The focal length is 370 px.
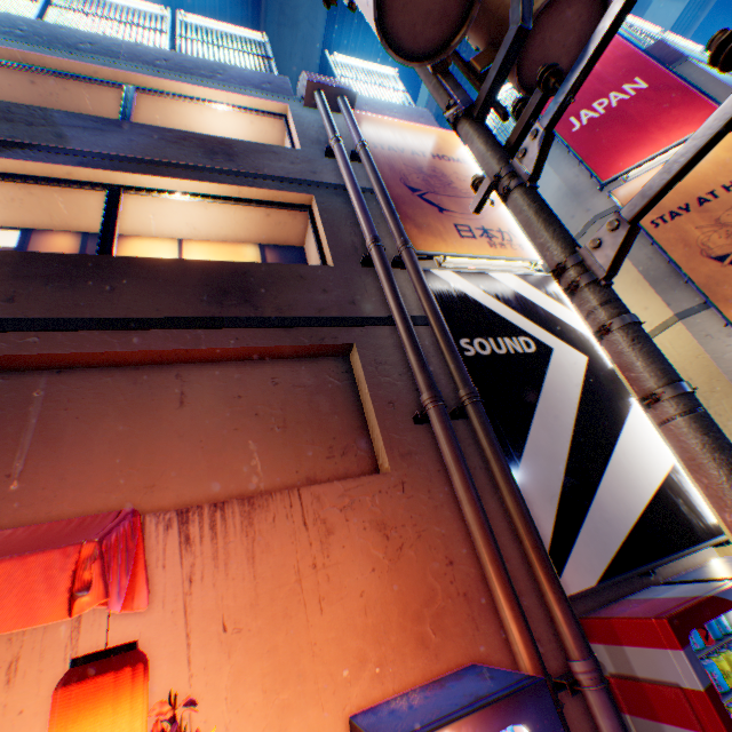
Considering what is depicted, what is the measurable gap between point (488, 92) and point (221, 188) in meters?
4.20

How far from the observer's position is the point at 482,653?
10.2 ft

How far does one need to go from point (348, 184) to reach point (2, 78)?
20.0 ft

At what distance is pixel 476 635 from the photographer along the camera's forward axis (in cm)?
318

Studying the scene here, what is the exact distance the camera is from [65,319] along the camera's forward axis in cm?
368

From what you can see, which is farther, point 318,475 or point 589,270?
point 318,475

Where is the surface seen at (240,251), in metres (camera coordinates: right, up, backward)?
(-2.16, 1.98, -6.31)

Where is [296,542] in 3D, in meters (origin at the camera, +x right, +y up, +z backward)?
(-0.60, -1.53, -3.18)

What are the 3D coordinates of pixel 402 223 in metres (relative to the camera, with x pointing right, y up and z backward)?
(0.59, 2.33, -5.98)

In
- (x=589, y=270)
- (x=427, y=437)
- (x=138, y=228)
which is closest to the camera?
(x=589, y=270)

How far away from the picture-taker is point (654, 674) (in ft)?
9.47

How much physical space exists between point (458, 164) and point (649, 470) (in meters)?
6.67

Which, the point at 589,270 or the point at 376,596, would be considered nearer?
the point at 589,270

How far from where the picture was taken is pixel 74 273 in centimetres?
399

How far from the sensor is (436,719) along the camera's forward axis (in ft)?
7.09

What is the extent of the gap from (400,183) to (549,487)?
18.2 ft

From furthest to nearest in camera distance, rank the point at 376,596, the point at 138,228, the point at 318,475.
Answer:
the point at 138,228, the point at 318,475, the point at 376,596

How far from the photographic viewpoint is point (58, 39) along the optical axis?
6.46 m

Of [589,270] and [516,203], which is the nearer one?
[589,270]

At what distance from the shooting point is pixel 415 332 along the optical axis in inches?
177

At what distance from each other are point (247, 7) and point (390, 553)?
23.0m

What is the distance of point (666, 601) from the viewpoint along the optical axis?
3207 mm

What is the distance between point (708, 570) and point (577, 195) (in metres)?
8.42
